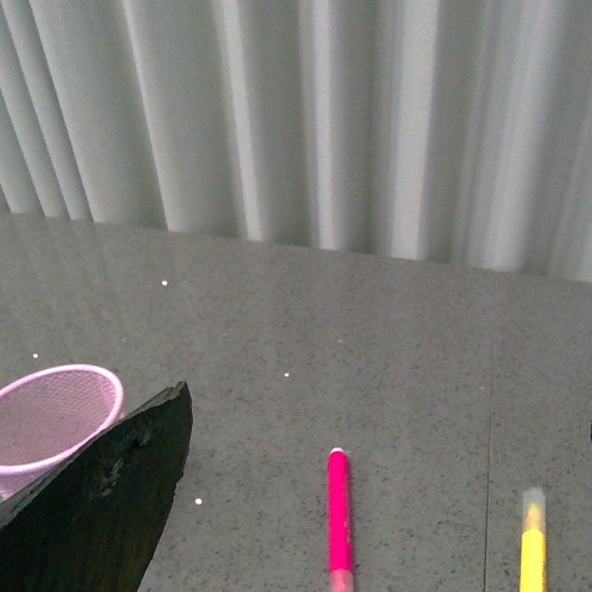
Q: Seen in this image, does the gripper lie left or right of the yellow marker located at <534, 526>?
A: left
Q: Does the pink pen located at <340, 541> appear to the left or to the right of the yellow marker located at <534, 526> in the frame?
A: left
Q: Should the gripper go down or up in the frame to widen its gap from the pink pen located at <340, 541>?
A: up
